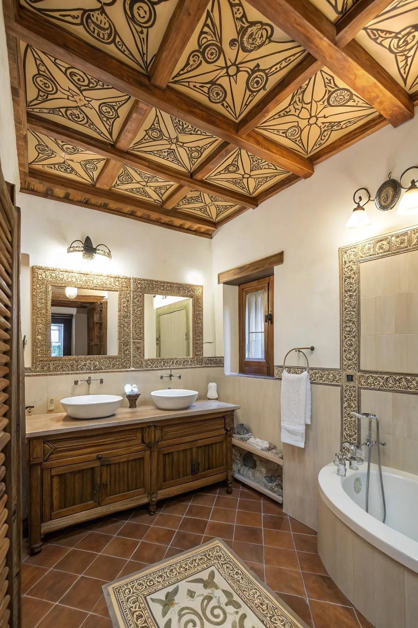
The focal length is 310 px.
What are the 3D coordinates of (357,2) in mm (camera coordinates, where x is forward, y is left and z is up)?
(1303, -622, 1307)

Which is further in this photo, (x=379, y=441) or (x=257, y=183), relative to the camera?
(x=257, y=183)

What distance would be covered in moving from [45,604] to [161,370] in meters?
1.92

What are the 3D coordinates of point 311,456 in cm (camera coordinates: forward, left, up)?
(239, -79, -111)

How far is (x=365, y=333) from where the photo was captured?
6.90ft

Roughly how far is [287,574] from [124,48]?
300 cm

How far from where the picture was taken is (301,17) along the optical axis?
1288 mm

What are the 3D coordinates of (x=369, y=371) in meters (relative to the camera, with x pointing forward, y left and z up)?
(2.07, -1.08, -0.39)

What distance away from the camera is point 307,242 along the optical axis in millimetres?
2555

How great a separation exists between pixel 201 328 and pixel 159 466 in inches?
61.1

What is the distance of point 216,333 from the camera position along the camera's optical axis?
145 inches

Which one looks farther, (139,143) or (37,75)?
(139,143)

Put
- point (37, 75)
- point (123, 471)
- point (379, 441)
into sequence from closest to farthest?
1. point (37, 75)
2. point (379, 441)
3. point (123, 471)

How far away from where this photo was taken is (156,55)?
1.50m

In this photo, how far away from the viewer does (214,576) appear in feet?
6.06

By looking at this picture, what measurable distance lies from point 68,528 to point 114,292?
6.52 ft

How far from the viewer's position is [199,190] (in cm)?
273

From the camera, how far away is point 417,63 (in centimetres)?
161

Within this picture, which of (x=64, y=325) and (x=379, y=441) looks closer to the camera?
(x=379, y=441)

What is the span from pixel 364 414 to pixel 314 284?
1012 millimetres

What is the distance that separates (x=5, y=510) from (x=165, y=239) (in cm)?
294

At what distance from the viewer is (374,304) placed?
6.79ft

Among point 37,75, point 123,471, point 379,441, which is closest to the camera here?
point 37,75
